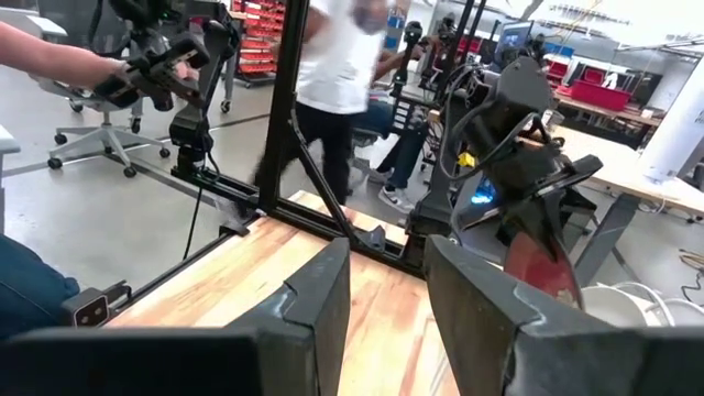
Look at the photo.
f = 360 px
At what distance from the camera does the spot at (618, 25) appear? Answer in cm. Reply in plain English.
In camera coordinates, the spot at (618, 25) has a depth of 379.4 centimetres.

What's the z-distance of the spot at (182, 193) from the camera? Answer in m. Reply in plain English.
In camera coordinates, the spot at (182, 193) has a depth of 2.205 metres.

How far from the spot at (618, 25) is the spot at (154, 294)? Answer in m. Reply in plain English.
The distance separating the spot at (154, 294) and the spot at (618, 25) is roughly 4.988 metres.

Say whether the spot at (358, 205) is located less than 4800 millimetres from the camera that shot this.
Yes

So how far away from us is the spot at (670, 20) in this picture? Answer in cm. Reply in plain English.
Along the camera's viewing axis, the spot at (670, 20) is 363.9 centimetres out.

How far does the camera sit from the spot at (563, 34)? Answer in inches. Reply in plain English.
The estimated depth of the spot at (563, 34) from the camera is 156.1 inches.

